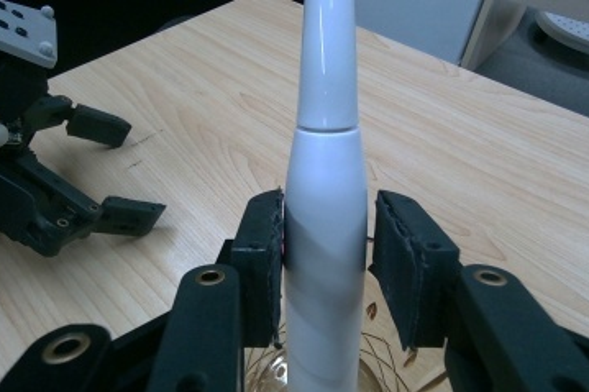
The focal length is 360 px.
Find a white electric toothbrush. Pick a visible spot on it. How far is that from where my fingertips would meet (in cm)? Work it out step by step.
Where the fingertips would meet: at (327, 217), depth ~ 11.2 cm
White electric toothbrush: at (325, 184), depth ~ 8.6 cm
Ahead = object depth - fingertip depth = 8.6 - 11.2 = -2.6 cm
Right of the fingertips ~ -0.3 cm
Down from the fingertips ~ -0.9 cm
Distance = sqrt(ahead**2 + right**2 + down**2) = sqrt((-2.6)**2 + (-0.3)**2 + (-0.9)**2) = 2.8 cm
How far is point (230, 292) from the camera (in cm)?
6.4
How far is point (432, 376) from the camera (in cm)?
18.2
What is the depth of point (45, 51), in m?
0.162
